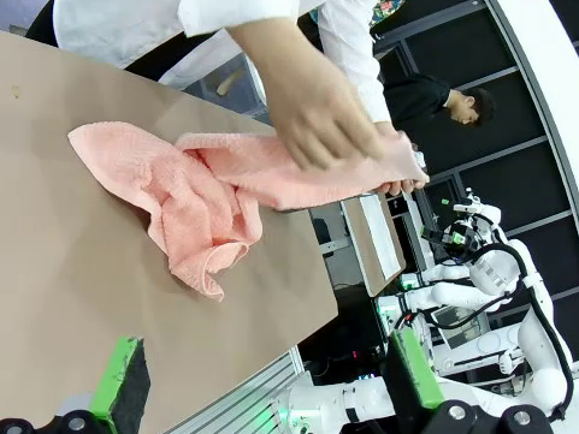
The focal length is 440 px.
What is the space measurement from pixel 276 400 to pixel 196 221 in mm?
612

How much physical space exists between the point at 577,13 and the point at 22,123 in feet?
16.34

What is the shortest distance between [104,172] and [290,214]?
0.65 meters

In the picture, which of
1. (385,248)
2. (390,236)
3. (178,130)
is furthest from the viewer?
(390,236)

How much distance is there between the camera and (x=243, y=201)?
2.727 ft

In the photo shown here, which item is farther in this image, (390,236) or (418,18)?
(418,18)

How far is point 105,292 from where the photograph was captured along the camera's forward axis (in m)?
0.54

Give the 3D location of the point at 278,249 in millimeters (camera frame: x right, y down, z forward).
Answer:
(-26, 78, 1050)

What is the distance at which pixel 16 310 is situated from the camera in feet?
1.33

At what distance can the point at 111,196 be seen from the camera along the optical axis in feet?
1.97

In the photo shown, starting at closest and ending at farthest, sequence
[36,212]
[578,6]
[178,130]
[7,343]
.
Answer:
[7,343]
[36,212]
[178,130]
[578,6]

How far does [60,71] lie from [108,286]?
33.0 cm

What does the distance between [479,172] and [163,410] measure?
441.4 centimetres

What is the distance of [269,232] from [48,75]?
2.046 ft

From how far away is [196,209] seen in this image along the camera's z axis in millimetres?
695

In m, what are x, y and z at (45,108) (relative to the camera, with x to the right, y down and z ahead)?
(-0.334, -0.151, 0.523)

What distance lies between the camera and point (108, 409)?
99mm

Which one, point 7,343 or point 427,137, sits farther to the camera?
point 427,137

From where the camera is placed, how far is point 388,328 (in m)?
2.15

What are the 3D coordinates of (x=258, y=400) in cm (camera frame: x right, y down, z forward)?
(-7.4, 45.2, 100.6)

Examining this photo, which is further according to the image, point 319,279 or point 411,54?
point 411,54

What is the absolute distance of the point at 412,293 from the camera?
2164mm

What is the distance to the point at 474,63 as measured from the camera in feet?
13.60
